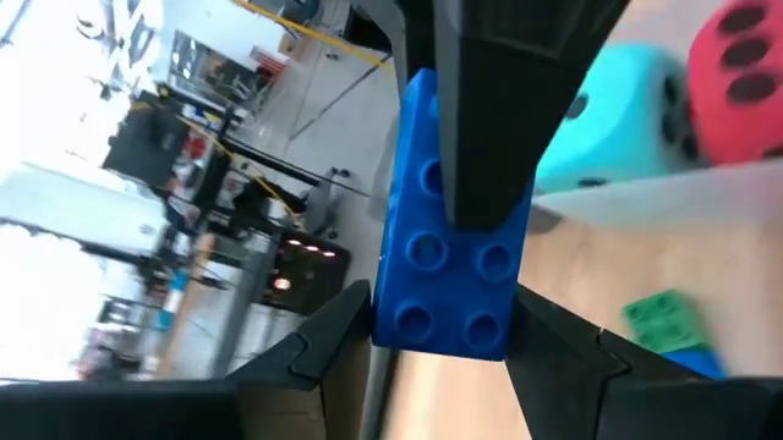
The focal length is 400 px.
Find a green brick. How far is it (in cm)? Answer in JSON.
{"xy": [662, 317], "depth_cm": 22.3}
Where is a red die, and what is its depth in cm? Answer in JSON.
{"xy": [735, 60], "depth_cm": 17.8}
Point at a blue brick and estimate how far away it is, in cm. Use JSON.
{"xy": [447, 269], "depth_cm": 8.9}
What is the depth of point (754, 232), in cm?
21.9
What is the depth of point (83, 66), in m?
3.642
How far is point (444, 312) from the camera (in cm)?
9.0
